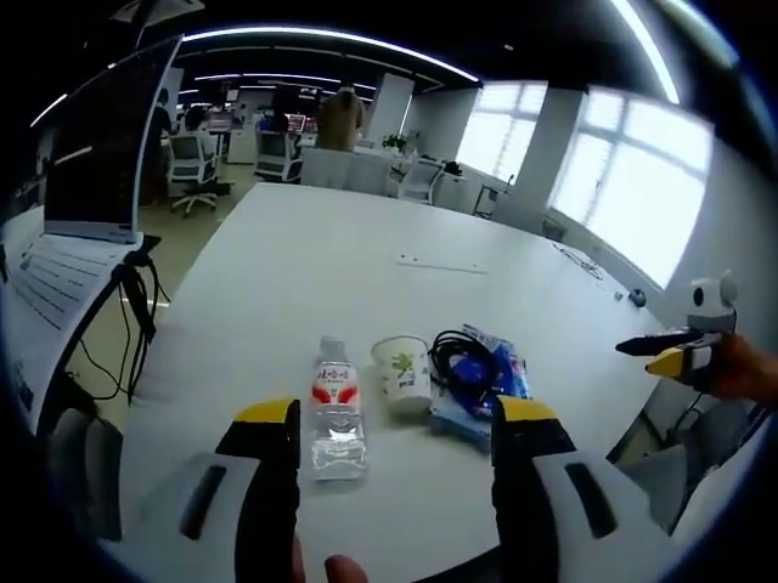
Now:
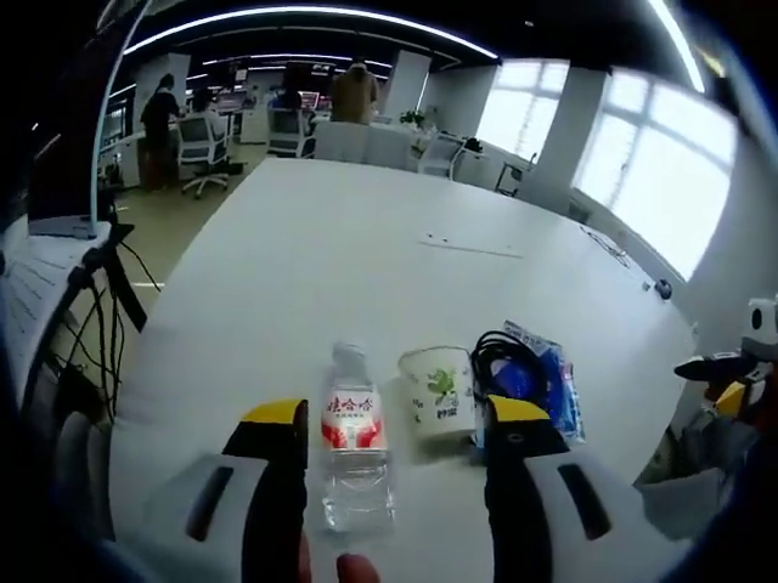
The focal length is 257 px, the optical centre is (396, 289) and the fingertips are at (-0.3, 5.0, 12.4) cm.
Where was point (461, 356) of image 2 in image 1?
[419, 345]
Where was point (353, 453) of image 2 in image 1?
[335, 412]
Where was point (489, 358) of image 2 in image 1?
[447, 353]
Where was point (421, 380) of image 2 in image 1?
[387, 361]
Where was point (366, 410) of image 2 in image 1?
[345, 378]
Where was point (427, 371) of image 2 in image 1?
[392, 354]
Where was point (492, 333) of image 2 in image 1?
[450, 332]
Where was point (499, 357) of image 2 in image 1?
[456, 353]
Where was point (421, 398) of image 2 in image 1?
[387, 375]
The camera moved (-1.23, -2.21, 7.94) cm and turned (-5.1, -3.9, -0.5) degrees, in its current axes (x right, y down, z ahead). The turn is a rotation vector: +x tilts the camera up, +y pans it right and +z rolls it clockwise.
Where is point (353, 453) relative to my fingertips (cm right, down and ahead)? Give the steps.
In image 1: (335, 412)
Lens distortion: too large to triangulate
Depth by eye: about 15.0 cm
Right of the camera: about -3.0 cm
Down from the camera: about 11.4 cm
From the fingertips = (right, down, depth) - fingertips = (-3.0, 11.4, 15.0) - (-0.3, 5.0, 12.4) = (-2.7, 6.4, 2.6) cm
Between the fingers? no
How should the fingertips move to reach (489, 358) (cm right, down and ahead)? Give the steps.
In image 1: (447, 353)
Lens distortion: too large to triangulate
Depth by eye: about 29.5 cm
Right of the camera: about 11.5 cm
Down from the camera: about 8.6 cm
From the fingertips = (right, down, depth) - fingertips = (11.5, 8.6, 29.5) - (-0.3, 5.0, 12.4) = (11.8, 3.6, 17.1) cm
Between the fingers? no
